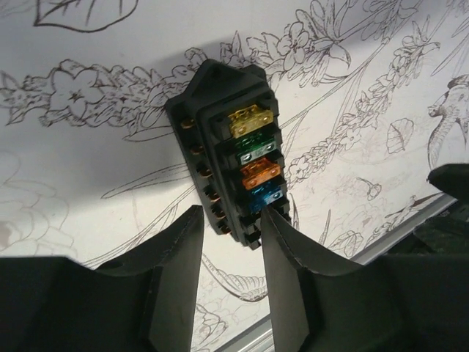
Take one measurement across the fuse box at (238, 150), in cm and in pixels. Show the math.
Actual size ≈ 4.9 cm
Opposite edges: (189, 170), (280, 134)
Apparent size = √((280 - 189)² + (170 - 134)²) = 98 px
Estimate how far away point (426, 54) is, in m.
0.214
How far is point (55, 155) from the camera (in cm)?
12.1
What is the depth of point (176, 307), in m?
0.083
